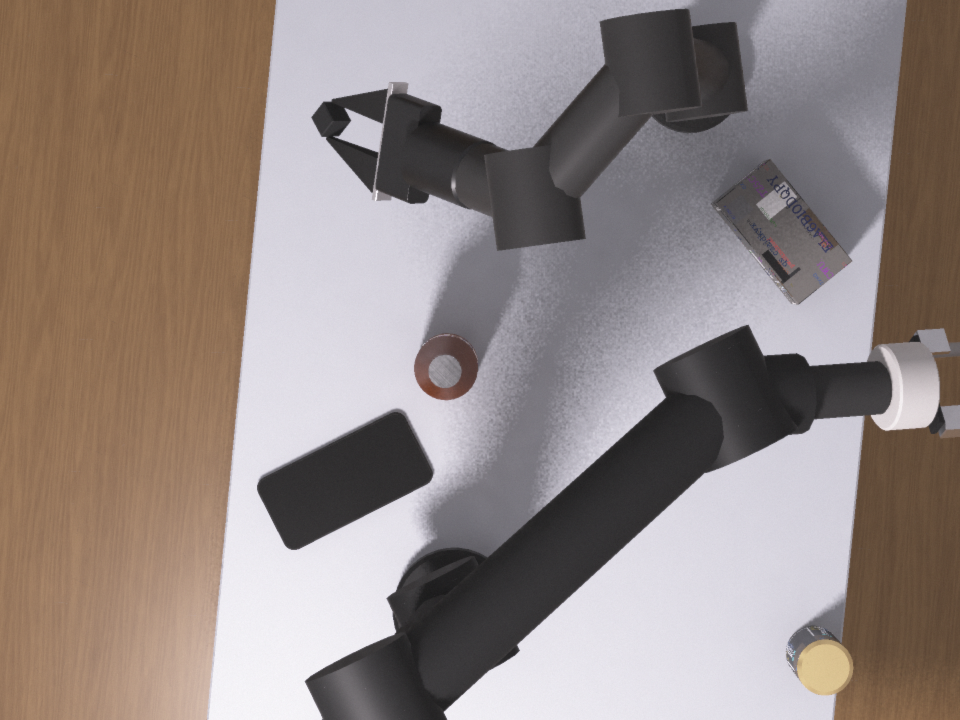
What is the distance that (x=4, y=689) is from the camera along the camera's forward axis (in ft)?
13.75

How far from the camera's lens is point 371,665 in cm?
287.1

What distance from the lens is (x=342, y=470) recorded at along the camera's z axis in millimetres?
3482

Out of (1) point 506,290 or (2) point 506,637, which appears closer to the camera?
(2) point 506,637

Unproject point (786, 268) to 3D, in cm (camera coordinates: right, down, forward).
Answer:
(29.2, -8.7, 340.2)

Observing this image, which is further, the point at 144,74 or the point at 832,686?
the point at 144,74

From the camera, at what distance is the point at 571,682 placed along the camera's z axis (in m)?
3.50

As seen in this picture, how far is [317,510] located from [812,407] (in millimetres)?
614

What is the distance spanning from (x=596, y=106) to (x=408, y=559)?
0.68 m

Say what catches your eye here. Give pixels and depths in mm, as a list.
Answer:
- cube [330,119]: 3200 mm
- bottle [446,366]: 3256 mm

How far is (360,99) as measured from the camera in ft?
10.42

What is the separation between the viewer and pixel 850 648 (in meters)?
4.19

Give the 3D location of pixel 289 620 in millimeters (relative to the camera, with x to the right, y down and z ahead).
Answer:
(-186, 255, 3495)

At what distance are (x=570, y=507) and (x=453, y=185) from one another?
11.81 inches

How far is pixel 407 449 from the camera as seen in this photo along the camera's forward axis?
3.48m

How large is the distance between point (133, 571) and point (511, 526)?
826 mm

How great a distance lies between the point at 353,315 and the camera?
348.6 cm

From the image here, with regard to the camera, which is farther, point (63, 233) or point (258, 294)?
point (63, 233)
